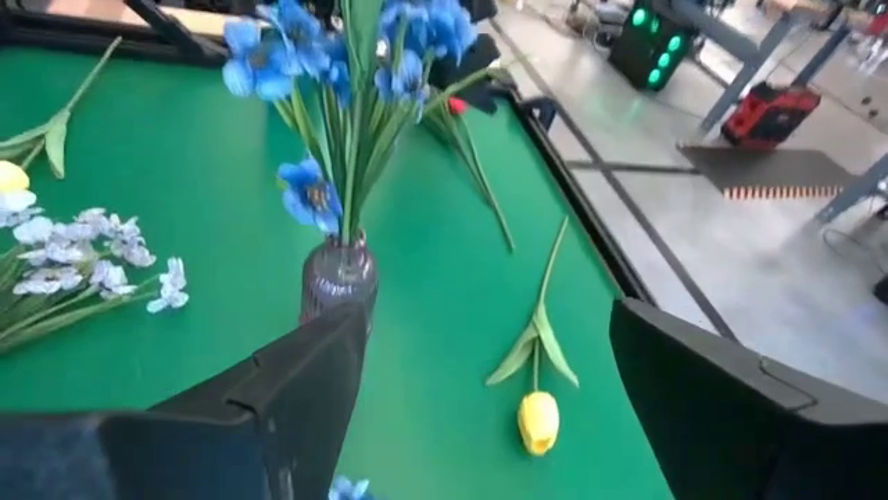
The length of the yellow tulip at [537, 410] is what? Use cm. approx. 4.9cm
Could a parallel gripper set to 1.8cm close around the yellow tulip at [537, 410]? no
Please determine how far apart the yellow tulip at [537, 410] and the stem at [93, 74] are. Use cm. approx. 65.2cm
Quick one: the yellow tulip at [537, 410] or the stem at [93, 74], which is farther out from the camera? the stem
